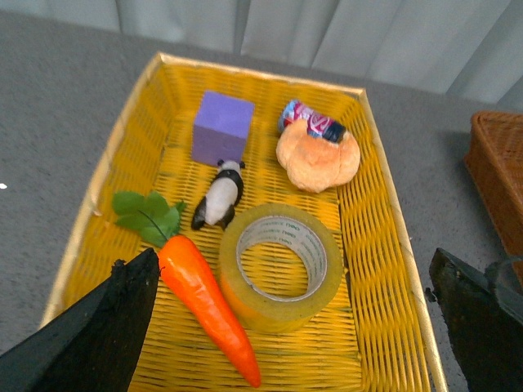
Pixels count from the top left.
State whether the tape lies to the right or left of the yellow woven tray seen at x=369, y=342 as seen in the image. left
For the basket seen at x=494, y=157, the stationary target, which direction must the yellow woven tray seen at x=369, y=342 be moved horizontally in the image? right
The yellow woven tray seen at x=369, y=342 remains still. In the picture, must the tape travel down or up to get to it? down
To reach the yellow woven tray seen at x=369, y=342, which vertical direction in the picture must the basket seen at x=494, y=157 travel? down
